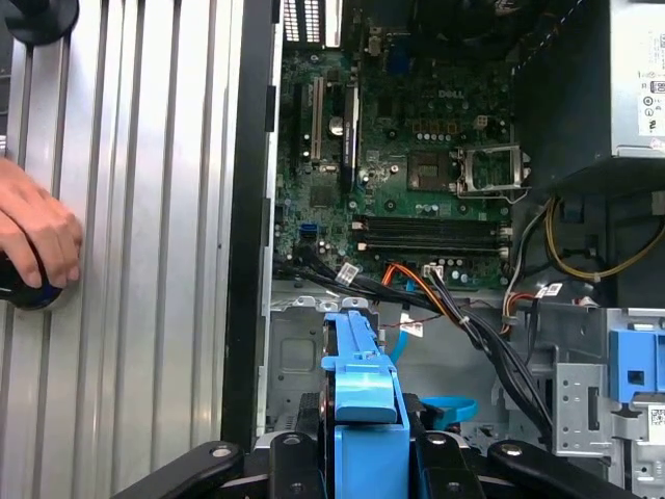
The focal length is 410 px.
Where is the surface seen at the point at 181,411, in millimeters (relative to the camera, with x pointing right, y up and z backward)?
(-154, -162, -424)

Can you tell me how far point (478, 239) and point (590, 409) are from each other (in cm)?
18.5

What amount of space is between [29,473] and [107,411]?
0.325 feet

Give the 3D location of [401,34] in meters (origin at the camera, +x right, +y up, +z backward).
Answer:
(0.070, 0.214, -0.399)

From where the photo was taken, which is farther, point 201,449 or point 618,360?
point 618,360

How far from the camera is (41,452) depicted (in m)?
0.42

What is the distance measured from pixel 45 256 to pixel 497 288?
0.44 meters

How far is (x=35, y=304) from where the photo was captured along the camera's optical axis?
40.2 cm

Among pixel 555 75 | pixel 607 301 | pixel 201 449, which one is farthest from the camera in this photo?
pixel 607 301

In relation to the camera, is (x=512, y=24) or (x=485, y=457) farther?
(x=512, y=24)

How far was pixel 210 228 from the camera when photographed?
0.44 metres

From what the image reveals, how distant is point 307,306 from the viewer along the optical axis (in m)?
0.27

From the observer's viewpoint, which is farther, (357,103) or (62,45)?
(62,45)

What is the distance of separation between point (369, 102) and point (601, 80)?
20.7cm

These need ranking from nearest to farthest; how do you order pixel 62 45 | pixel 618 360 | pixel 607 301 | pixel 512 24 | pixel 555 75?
pixel 618 360
pixel 512 24
pixel 555 75
pixel 607 301
pixel 62 45

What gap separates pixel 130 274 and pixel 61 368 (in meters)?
0.12

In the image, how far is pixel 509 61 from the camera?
427mm

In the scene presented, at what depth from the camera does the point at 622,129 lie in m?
0.28

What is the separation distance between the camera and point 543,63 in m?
0.38

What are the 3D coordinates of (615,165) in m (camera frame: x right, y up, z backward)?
(0.213, 0.066, -0.304)

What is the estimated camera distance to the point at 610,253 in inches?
16.77

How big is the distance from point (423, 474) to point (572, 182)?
0.34m

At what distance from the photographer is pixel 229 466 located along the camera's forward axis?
10.0cm
